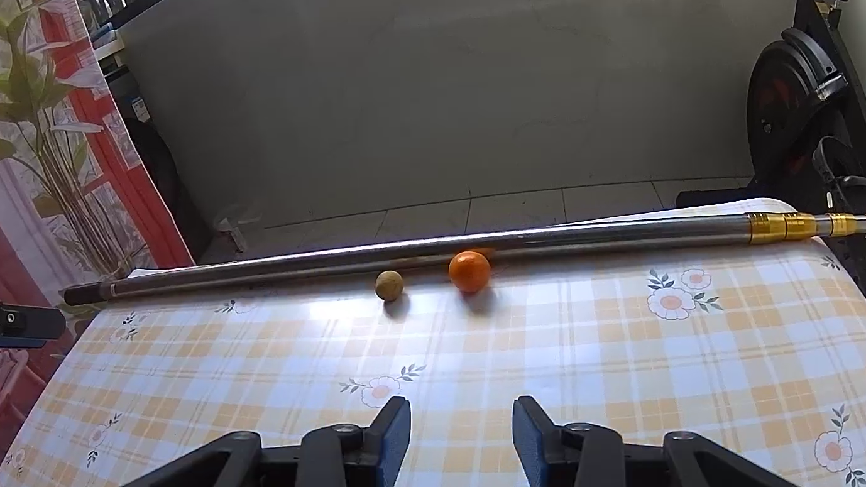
How much jaw opening does the orange @ column 469, row 271 require?
3.7 centimeters
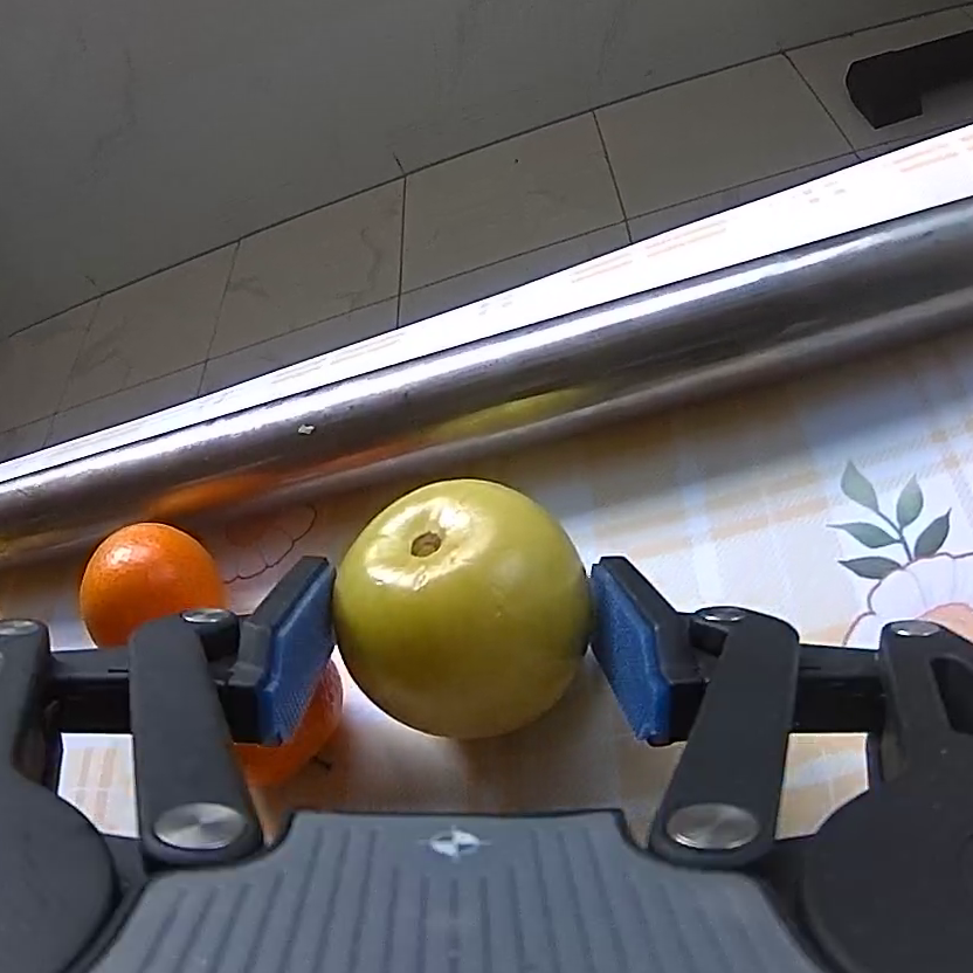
How much jaw opening does the green apple require?
3.9 centimeters
